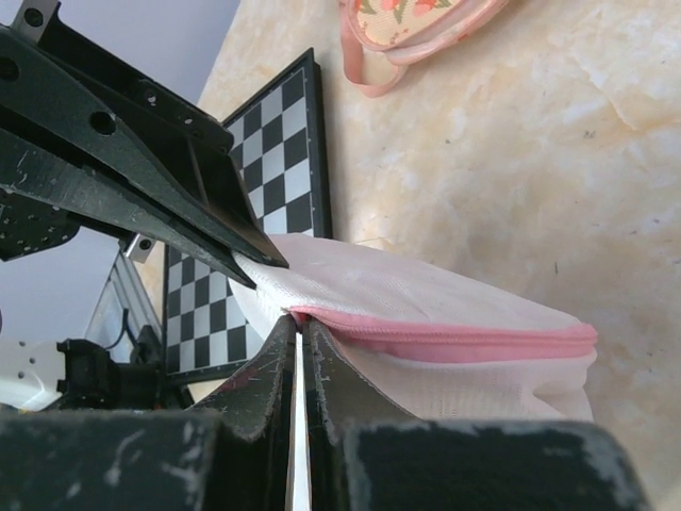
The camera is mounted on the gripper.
camera-nearest of point x=645, y=418 and the pink zipper @ x=460, y=343 - the pink zipper @ x=460, y=343
range delta point x=171, y=64 minus point x=68, y=203 - 53 centimeters
